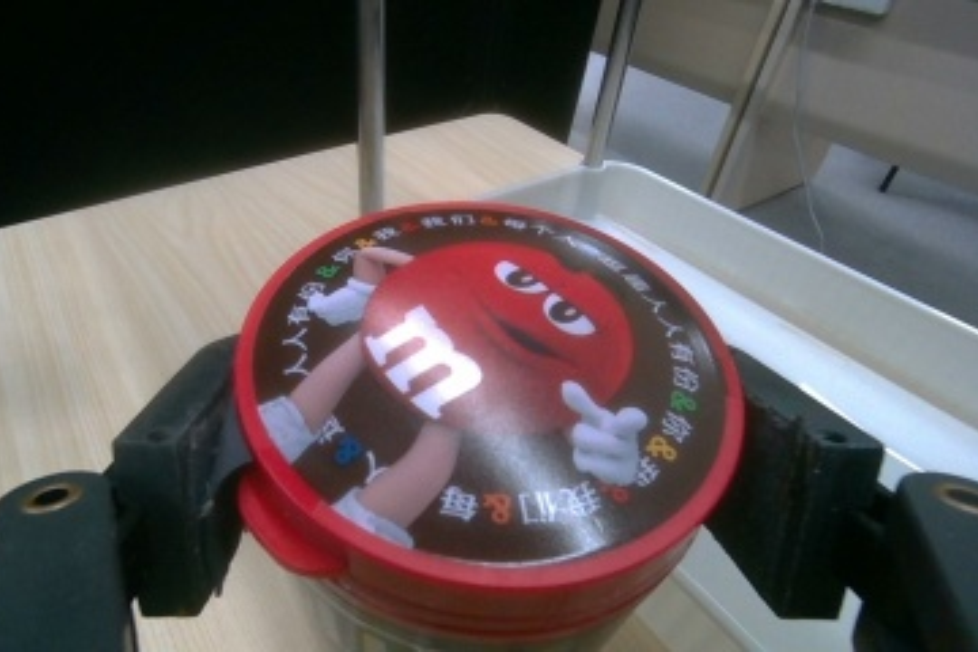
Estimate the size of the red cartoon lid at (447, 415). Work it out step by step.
Actual size: about 6.4 cm
Endpoints: (240, 415), (740, 415)
Size in the image = 740 - 240 = 500 px
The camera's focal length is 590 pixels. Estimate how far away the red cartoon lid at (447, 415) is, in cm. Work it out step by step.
Distance = focal length * actual size / size in the image = 590 * 6.4 / 500 = 7.6 cm
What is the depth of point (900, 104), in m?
1.185
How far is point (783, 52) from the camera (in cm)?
139.8
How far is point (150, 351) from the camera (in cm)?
34.1
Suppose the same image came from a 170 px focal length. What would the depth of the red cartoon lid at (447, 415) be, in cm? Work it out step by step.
Distance = focal length * actual size / size in the image = 170 * 6.4 / 500 = 2.2 cm
